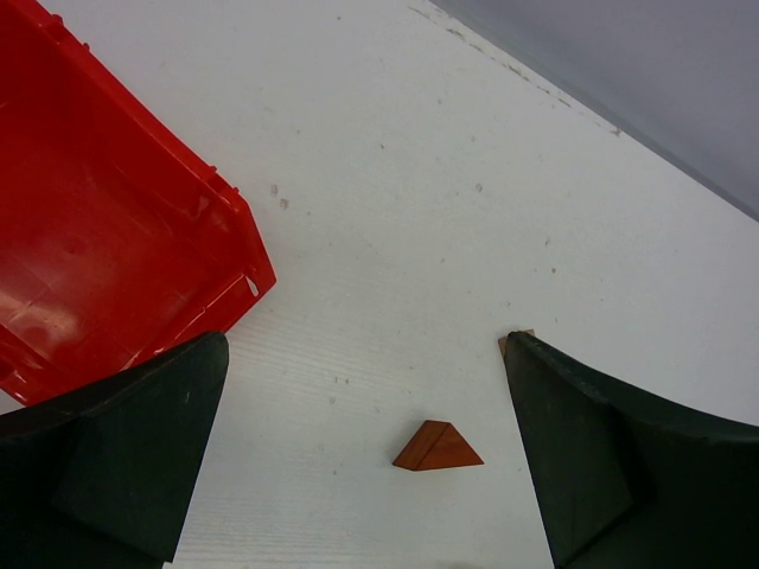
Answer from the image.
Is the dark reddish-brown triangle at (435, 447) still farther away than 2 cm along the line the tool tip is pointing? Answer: yep
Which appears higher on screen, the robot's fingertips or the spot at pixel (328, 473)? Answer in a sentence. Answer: In the image, the robot's fingertips appear higher than the spot at pixel (328, 473).
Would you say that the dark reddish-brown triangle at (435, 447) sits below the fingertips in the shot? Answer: Yep.
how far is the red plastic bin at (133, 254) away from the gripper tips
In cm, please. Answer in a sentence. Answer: From the end effector fingertips to the red plastic bin at (133, 254) it is 18.3 cm.
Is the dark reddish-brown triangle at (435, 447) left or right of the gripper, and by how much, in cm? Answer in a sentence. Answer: For the fingers to line up with the dark reddish-brown triangle at (435, 447), the hand should shift 4.1 cm to the right.
